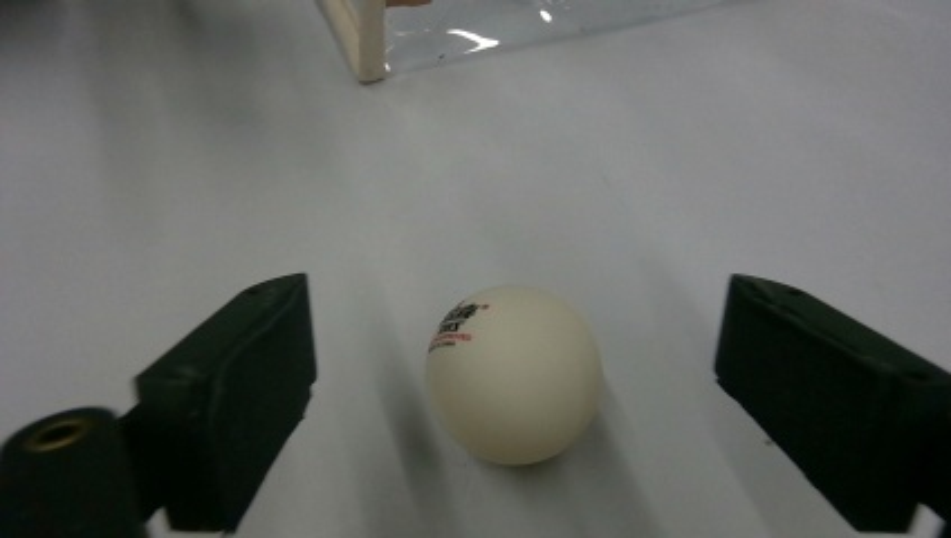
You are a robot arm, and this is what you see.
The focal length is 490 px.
In the real world, how wide is the white ping-pong ball seen at (512, 373)? A rough figure will do. -> 38 mm.
